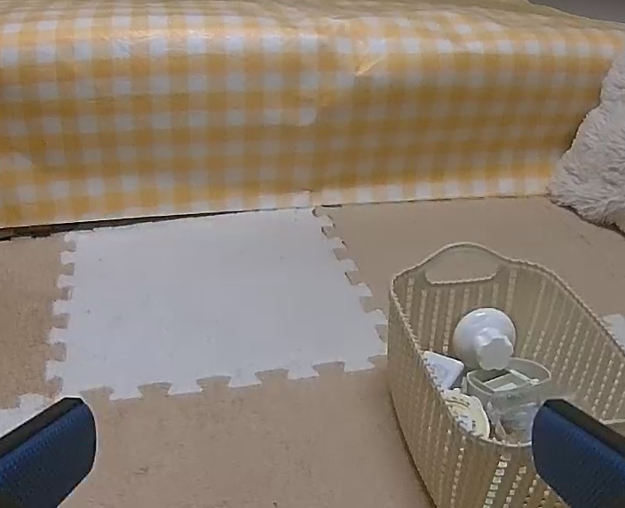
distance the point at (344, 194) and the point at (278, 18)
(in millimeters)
225 millimeters
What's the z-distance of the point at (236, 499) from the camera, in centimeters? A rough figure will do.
41 centimeters
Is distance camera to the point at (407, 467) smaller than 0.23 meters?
no
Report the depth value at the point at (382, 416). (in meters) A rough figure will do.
0.48 meters
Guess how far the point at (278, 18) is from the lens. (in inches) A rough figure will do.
27 inches
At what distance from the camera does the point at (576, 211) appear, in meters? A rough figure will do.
0.79 meters
